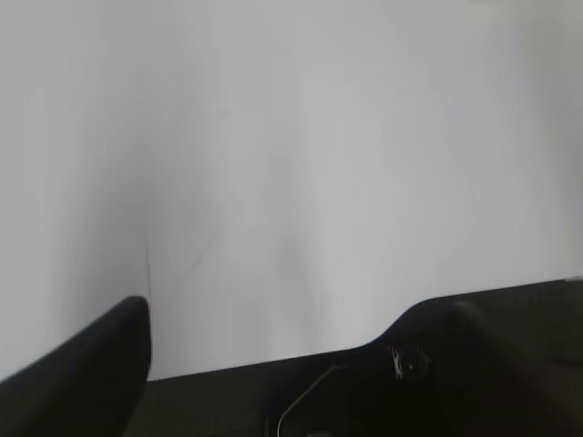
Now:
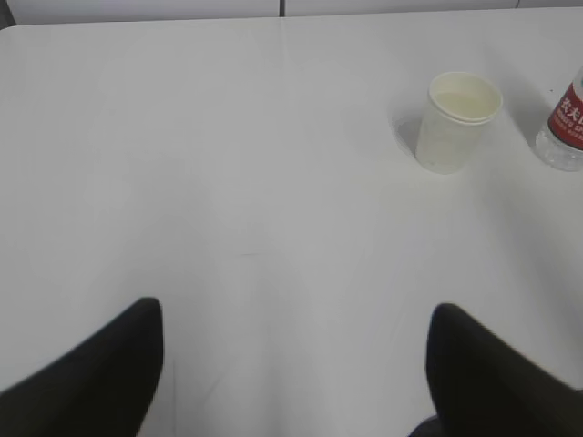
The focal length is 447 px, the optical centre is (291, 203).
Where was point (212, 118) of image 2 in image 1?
out of view
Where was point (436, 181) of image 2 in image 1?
[474, 31]
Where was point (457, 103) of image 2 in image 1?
out of view
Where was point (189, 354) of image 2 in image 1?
[176, 243]
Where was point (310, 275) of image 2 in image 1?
[311, 154]
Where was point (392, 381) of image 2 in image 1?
[394, 275]
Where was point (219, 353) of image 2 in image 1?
[208, 243]
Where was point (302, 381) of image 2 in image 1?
[299, 273]
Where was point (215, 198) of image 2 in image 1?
[196, 50]
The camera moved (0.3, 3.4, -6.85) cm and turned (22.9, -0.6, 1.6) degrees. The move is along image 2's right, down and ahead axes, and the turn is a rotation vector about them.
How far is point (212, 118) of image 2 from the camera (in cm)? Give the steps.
In image 1: out of view, so can't triangulate
Depth ≈ 53.1 cm
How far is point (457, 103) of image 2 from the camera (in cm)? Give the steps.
In image 1: out of view, so can't triangulate
Depth ≈ 44.9 cm
